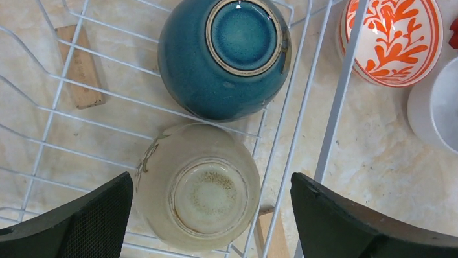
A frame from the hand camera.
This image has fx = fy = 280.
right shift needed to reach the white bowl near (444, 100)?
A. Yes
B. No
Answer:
A
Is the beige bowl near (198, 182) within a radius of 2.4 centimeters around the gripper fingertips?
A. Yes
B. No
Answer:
B
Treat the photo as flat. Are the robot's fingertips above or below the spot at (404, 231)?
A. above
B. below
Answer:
A
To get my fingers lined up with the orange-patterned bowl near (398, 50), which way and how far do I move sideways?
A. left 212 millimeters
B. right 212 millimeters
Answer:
B
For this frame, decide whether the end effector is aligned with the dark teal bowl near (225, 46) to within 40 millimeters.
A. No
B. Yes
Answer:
B
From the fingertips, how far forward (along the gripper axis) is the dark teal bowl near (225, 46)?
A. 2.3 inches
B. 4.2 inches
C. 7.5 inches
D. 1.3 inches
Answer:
B
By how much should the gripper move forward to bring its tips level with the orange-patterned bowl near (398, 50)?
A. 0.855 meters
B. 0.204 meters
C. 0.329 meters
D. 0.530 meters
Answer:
B
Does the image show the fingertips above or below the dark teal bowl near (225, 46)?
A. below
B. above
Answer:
A
